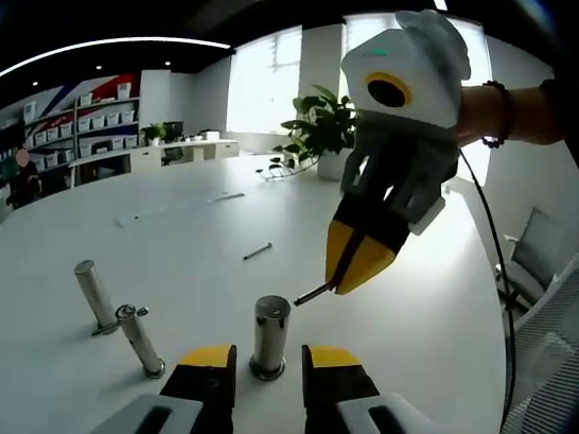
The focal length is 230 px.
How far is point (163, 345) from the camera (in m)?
0.16
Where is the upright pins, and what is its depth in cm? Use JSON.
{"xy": [270, 332], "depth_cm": 11.8}
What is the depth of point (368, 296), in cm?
22.5
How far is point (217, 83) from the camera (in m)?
3.78
